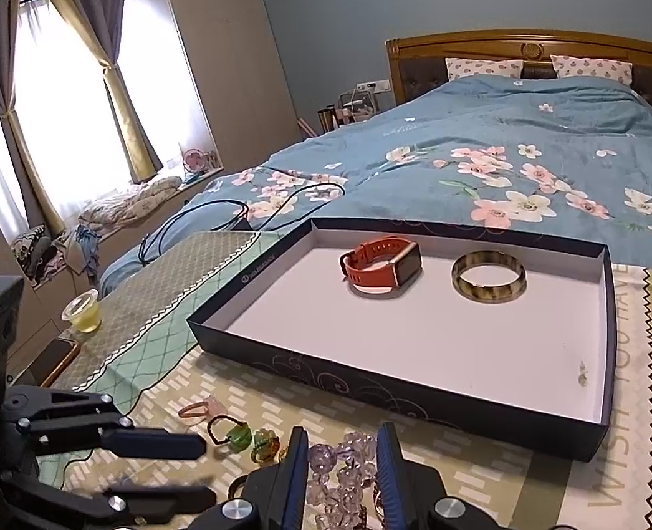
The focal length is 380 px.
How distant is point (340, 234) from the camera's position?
0.405m

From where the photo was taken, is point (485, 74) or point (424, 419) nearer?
point (424, 419)

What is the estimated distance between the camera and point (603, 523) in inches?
4.36

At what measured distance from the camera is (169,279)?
0.465m

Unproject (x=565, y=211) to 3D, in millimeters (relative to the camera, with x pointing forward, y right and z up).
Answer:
(523, 374, 103)

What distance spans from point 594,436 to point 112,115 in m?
2.865

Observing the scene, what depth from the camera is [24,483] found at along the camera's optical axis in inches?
4.39

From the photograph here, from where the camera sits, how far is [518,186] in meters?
0.602

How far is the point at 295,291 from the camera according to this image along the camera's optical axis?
352 millimetres

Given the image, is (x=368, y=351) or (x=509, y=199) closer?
(x=368, y=351)

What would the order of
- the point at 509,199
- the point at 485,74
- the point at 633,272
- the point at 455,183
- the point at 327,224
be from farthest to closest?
the point at 485,74
the point at 455,183
the point at 509,199
the point at 327,224
the point at 633,272

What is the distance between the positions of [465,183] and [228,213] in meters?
0.564

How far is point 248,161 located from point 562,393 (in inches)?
108.55

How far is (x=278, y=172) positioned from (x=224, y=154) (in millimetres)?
1525

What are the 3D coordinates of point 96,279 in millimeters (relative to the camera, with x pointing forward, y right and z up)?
(1923, -1310, -23)

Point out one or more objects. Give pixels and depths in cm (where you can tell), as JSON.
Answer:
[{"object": "dark blue tray", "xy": [401, 393], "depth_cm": 19.3}, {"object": "orange watch", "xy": [379, 268]}, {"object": "blue floral duvet", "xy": [525, 174]}, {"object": "pale purple bead string", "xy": [341, 489]}, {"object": "cable", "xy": [214, 218]}, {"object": "phone", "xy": [55, 358], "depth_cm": 36.0}]

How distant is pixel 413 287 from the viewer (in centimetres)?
31.2

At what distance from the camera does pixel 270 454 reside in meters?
0.198
